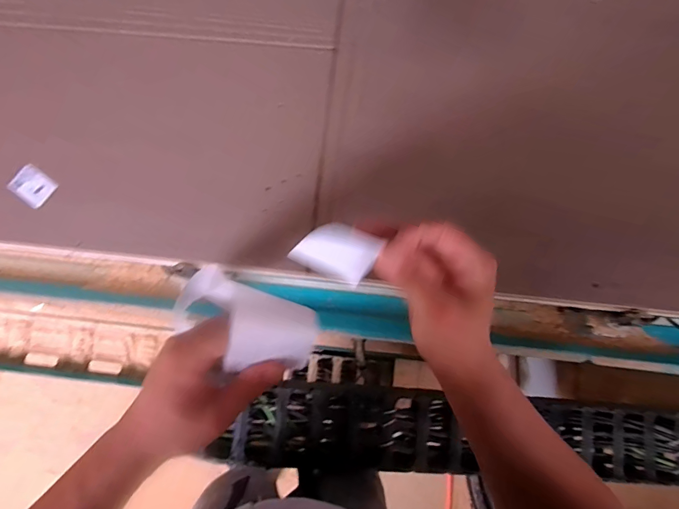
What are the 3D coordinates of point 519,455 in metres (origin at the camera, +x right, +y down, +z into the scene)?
(0.132, 0.147, 0.288)

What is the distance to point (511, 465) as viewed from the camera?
0.973ft

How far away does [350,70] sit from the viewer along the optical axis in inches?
23.41

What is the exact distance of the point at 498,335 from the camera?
740 millimetres

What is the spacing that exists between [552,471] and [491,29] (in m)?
0.69

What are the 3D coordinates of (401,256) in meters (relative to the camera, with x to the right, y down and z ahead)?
(0.042, 0.001, 0.263)

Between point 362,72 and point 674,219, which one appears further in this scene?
point 674,219

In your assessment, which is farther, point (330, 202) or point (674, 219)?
point (674, 219)

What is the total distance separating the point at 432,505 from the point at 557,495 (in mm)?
1277

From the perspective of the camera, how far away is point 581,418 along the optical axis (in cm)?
79.9

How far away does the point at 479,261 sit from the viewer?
265mm

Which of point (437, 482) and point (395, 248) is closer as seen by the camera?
point (395, 248)

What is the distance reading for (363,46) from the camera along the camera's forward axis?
1.997 feet

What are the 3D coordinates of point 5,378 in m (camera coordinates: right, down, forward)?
(-1.232, 0.457, 1.450)

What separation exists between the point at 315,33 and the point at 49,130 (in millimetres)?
641

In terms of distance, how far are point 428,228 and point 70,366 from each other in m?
1.37

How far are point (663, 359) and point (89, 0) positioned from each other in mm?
1238

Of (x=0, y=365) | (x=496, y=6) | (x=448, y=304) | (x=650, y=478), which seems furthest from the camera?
(x=0, y=365)

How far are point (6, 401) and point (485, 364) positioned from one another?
1.82 m

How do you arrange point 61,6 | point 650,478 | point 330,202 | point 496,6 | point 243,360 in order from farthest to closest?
point 650,478 → point 61,6 → point 496,6 → point 330,202 → point 243,360

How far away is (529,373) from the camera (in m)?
1.11

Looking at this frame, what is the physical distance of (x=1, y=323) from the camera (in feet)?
4.20

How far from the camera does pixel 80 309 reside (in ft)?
4.88
